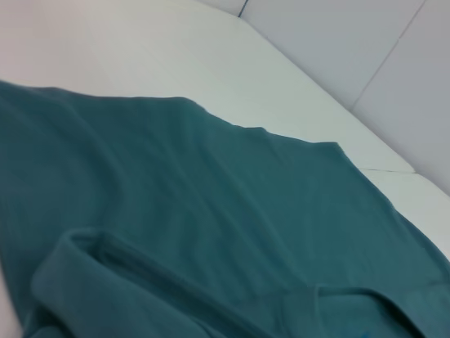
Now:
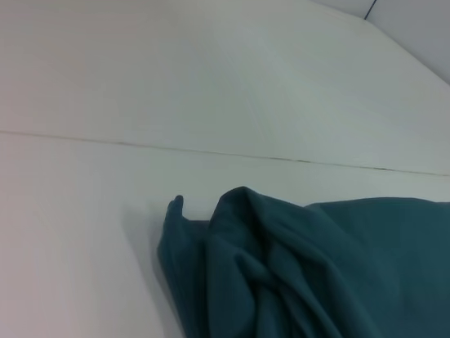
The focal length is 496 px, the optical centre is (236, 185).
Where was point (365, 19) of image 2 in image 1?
[239, 16]
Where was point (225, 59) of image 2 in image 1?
[89, 50]
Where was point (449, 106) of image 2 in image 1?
[313, 101]
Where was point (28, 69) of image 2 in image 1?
out of view
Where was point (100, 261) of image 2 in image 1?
out of view
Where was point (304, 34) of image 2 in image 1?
[177, 29]
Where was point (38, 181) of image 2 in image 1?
out of view
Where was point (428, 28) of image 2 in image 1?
[296, 28]
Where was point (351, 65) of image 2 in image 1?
[223, 61]
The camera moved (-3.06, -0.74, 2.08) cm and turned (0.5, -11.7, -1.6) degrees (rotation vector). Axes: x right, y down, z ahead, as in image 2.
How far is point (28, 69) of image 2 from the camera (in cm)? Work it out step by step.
Match in image 1: out of view, so can't triangulate
Depth ~ 39.5 cm
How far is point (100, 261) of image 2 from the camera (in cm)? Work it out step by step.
Match in image 1: out of view, so can't triangulate
Depth ~ 27.2 cm
